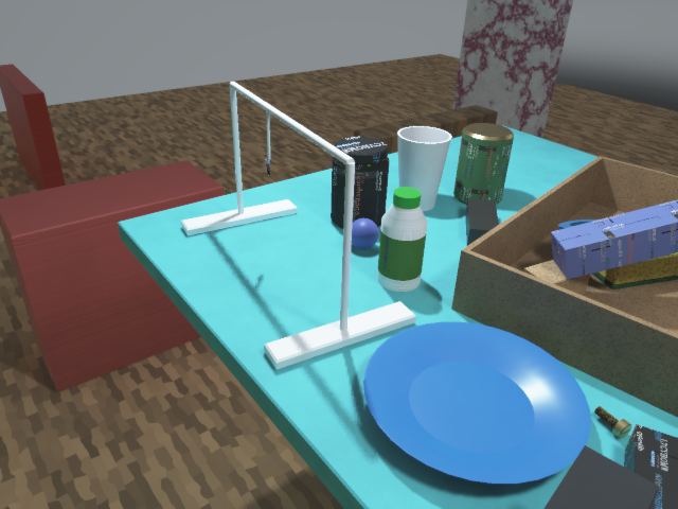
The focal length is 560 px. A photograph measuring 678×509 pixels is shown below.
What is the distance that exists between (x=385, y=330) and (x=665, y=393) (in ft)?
0.841

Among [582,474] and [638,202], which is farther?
[638,202]

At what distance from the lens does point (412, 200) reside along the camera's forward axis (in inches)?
23.53

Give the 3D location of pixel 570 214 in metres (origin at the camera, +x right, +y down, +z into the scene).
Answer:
(0.337, -0.058, 0.812)

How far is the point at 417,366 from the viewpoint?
0.524 meters

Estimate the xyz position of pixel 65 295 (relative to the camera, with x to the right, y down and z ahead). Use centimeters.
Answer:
(-76.4, 11.4, 155.6)

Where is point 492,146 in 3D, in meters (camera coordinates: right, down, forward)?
(0.218, -0.153, 0.795)

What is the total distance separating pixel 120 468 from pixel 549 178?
1257 millimetres

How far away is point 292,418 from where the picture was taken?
0.473 m

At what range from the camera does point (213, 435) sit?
1.554 m

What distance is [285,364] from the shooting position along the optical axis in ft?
1.718

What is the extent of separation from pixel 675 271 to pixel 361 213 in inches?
15.28

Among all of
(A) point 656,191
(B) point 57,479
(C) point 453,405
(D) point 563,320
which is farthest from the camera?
(B) point 57,479

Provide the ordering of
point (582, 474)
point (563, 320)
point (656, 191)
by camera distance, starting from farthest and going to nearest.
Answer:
1. point (656, 191)
2. point (563, 320)
3. point (582, 474)

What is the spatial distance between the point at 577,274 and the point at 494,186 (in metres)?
0.254

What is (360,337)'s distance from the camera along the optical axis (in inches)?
22.00

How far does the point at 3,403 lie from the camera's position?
1632 mm

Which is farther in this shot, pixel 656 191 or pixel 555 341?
pixel 656 191

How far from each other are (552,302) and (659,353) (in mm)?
97

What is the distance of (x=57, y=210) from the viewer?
154.0 centimetres

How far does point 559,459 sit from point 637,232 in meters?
0.282

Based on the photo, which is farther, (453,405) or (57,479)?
(57,479)

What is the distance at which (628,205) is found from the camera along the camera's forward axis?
83.2 centimetres
